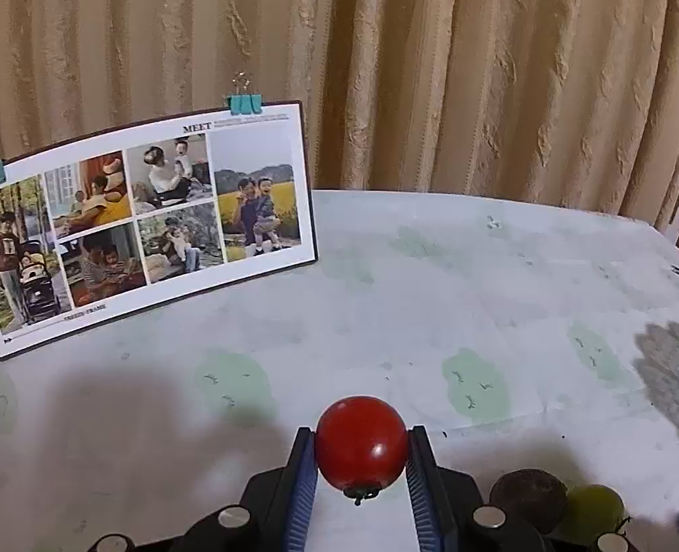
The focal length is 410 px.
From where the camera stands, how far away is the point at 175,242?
0.30 meters

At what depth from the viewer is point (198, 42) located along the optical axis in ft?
2.08

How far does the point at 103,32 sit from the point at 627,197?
132.8 cm

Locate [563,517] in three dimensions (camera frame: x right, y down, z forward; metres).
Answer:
(0.106, 0.111, 0.148)

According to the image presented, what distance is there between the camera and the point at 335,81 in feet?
2.38

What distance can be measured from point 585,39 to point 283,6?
2.302 feet

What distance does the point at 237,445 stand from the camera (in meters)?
0.20

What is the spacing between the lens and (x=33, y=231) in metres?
0.24

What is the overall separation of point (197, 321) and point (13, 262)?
6.13 inches

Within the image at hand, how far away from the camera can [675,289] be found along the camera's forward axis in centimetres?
38.9

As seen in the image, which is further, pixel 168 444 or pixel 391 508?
pixel 168 444

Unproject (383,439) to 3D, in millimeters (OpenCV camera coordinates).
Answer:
(11, 43, 102)

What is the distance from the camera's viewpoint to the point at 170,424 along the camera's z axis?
0.21m

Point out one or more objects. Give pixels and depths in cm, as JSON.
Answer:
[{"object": "red tomato", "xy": [361, 443], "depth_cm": 10.1}, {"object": "photo board", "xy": [139, 228], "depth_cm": 28.1}, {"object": "beige curtain", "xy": [366, 27], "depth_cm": 63.8}, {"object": "round desk", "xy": [500, 268], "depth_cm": 37.6}]

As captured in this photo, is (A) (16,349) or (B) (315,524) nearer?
(B) (315,524)

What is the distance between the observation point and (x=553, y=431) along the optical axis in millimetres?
215

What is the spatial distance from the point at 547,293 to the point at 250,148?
289 millimetres

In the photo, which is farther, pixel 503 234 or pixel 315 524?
pixel 503 234
